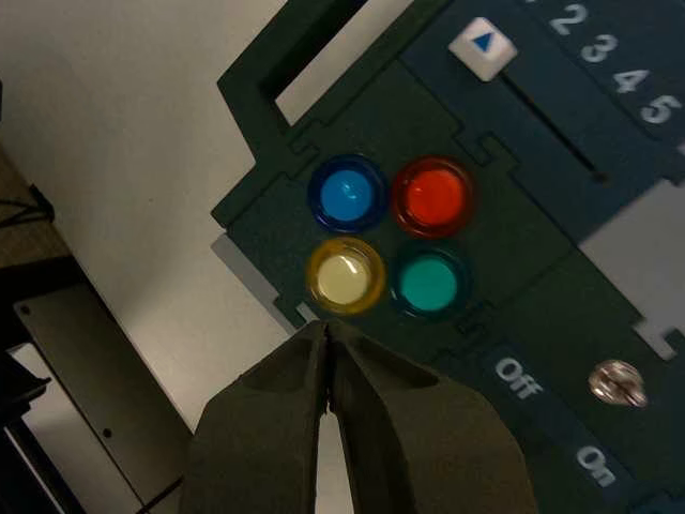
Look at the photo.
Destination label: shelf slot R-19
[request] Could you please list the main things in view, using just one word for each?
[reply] Buttons, slider, switch, panel, gripper, table
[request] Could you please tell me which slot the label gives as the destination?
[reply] Shelf slot R-19
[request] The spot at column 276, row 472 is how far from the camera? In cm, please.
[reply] Roughly 6.8cm from the viewpoint.
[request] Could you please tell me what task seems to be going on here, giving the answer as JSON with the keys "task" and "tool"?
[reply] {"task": "operating the controls on a panel", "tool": "gripper"}
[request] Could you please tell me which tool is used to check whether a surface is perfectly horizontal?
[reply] A spirit level
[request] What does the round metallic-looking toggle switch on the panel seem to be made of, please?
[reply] Shiny metal
